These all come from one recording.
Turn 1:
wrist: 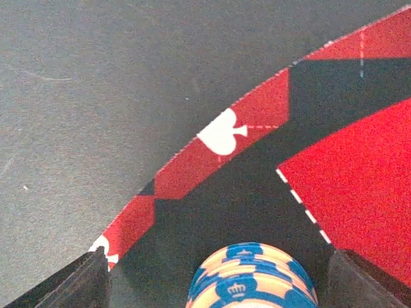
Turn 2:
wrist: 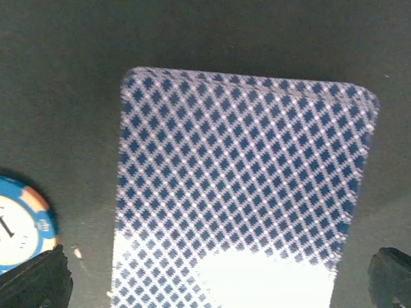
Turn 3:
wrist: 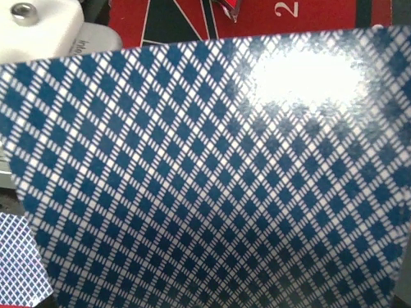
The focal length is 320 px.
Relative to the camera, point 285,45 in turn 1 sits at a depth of 9.5 centimetres.
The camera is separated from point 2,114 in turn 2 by 10.1 centimetres.
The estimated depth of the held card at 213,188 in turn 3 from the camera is 5.6 centimetres.
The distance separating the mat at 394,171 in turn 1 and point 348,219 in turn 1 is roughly 1.9 centimetres.
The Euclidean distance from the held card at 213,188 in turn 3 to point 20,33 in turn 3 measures 5.6 centimetres.
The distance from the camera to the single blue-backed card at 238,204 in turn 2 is 8.9 centimetres.
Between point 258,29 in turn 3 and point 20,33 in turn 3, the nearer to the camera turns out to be point 20,33 in turn 3.
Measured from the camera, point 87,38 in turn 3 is 7.6 centimetres away.
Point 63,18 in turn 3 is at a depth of 7.5 centimetres.
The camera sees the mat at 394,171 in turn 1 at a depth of 9.2 centimetres.
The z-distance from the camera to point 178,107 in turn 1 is 10.1 centimetres.
